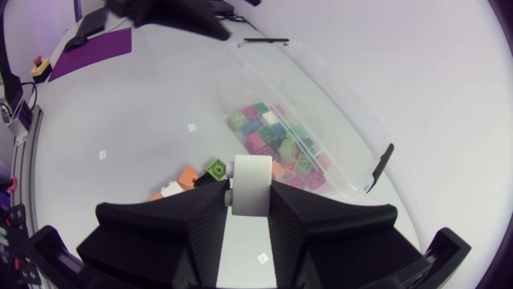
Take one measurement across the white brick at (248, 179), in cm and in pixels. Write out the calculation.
Physical size ≈ 3.1 cm
Edges: (247, 216), (249, 155)
Size in the image = √((249 − 247)² + (216 − 155)²) = 61 px
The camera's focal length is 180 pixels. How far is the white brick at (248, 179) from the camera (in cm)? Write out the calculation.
Distance from the camera = focal length × physical size / size in the image = 180 × 3.1 / 61 = 9.1 cm
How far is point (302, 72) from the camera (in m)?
0.36
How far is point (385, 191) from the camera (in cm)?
40.6
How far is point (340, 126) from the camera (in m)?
0.32
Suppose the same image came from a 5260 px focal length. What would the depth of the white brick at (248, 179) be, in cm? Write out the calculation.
Distance from the camera = focal length × physical size / size in the image = 5260 × 3.1 / 61 = 267.3 cm
